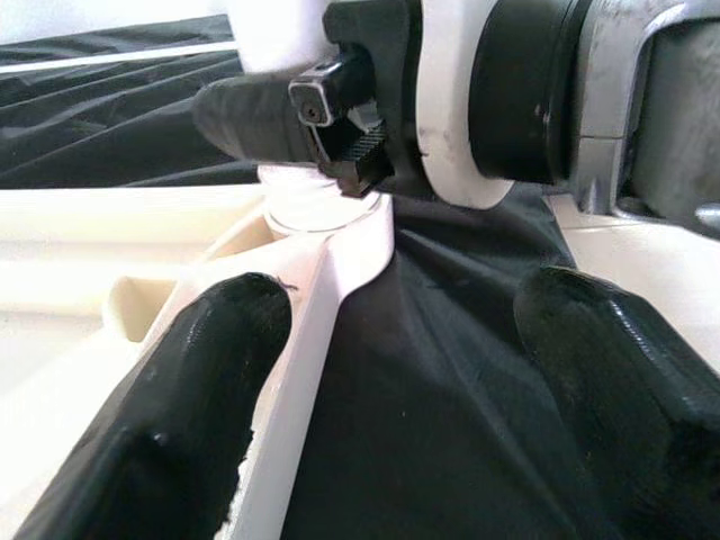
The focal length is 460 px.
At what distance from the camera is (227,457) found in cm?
6.7

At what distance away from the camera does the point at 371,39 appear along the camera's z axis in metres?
0.098

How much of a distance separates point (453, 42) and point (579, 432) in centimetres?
7.5

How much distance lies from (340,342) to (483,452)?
74 millimetres

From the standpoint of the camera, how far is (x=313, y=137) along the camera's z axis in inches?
4.27

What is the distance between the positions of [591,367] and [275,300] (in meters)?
0.059

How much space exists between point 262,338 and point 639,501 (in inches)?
2.50

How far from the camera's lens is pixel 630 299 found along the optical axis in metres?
0.072

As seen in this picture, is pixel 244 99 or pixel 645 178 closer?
pixel 645 178

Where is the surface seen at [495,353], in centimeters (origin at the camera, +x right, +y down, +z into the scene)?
(5.0, 3.3, 17.7)

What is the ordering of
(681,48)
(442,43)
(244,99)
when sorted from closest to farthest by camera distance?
(681,48)
(442,43)
(244,99)

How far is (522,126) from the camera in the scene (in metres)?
0.090

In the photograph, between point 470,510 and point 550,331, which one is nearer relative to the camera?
point 550,331

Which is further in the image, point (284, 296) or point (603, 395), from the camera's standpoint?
point (284, 296)

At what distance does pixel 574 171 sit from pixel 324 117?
0.172 ft

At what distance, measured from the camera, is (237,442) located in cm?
7.1

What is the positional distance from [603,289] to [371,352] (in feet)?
0.417

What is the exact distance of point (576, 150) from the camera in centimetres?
8.6

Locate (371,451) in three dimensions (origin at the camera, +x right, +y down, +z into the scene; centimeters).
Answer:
(0.2, 6.6, 16.4)

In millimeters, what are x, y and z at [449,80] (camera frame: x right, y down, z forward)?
(17, -38, 92)

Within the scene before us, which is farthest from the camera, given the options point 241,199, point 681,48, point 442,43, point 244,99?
point 241,199

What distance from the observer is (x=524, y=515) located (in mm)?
137

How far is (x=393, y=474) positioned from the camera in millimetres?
156
